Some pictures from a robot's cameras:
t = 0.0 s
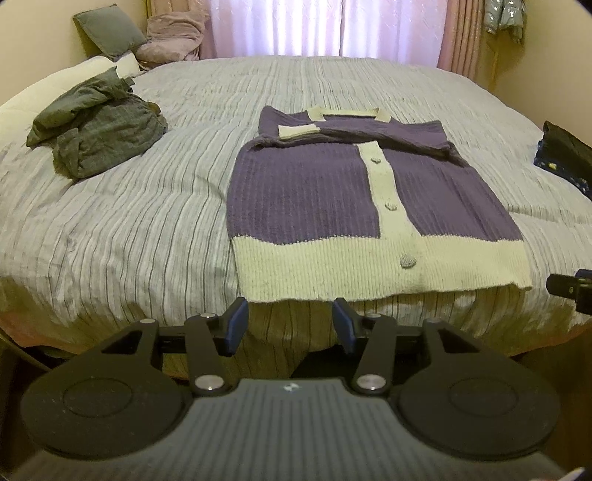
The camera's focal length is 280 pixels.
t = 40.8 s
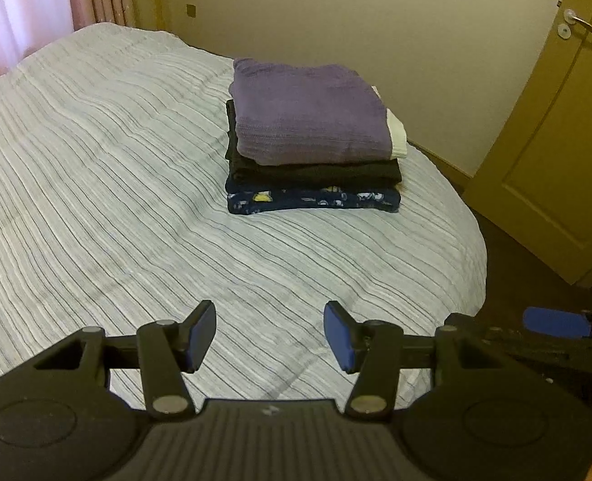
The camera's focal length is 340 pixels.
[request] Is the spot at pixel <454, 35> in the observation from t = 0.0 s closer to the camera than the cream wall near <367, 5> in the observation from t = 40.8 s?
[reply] no
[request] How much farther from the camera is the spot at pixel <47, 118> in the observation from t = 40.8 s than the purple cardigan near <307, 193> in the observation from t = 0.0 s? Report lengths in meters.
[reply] 0.312 m
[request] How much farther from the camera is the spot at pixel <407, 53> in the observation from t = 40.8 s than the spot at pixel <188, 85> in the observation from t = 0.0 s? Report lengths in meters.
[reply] 0.410 m
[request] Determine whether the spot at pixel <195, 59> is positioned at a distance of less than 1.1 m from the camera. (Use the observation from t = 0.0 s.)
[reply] no
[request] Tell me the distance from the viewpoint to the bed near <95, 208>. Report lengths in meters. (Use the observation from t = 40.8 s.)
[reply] about 0.539 m
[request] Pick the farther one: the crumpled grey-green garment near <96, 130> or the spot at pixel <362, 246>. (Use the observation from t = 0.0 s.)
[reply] the crumpled grey-green garment near <96, 130>
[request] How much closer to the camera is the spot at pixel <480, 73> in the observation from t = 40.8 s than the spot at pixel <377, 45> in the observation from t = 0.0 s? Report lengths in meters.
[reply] 0.451 m
